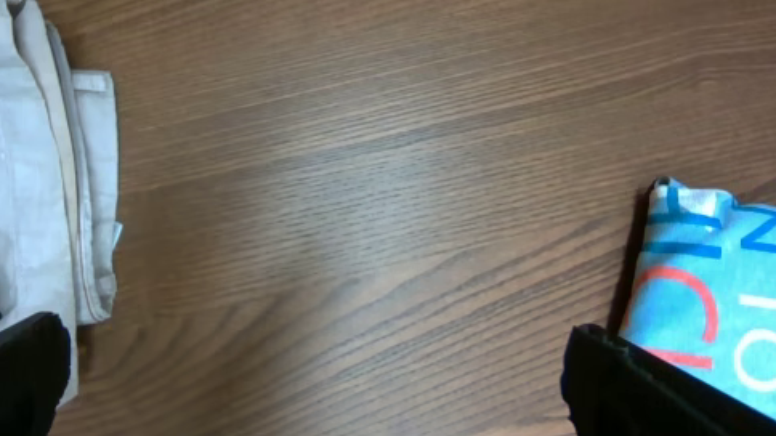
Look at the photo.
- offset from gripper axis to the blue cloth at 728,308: right by 26 cm, down by 15 cm
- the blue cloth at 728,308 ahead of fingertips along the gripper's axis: 18 cm
